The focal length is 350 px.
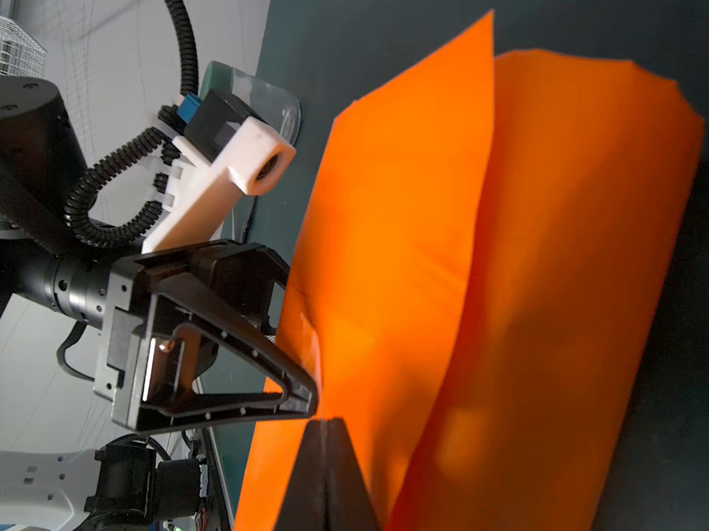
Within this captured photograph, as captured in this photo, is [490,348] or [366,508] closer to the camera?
[366,508]

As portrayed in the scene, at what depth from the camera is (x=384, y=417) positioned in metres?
0.108

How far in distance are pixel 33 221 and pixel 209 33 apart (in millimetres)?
634

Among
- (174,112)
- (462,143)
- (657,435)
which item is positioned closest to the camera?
(462,143)

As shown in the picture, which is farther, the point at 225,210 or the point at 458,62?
the point at 225,210

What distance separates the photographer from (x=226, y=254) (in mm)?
187

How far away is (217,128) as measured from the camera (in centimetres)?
16.7

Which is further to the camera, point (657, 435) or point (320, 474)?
point (657, 435)

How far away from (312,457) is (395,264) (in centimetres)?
5.5

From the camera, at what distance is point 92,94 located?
56.1cm

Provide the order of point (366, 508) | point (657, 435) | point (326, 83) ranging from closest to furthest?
point (366, 508), point (657, 435), point (326, 83)

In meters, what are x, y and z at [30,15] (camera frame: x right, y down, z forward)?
(-0.530, -0.381, 0.492)

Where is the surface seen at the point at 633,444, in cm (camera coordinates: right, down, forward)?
(9.2, 5.5, 13.3)

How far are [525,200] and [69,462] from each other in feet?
1.678

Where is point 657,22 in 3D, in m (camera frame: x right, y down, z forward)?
(0.113, -0.086, 0.143)

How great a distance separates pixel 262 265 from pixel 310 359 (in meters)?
0.083

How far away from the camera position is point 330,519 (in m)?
0.062

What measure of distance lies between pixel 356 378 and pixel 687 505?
102 millimetres

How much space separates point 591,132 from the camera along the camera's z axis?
0.294ft

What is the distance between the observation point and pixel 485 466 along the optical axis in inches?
4.02

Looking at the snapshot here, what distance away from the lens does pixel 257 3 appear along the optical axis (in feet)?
2.162

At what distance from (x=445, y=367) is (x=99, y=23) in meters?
0.763

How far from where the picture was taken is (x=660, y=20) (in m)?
0.142
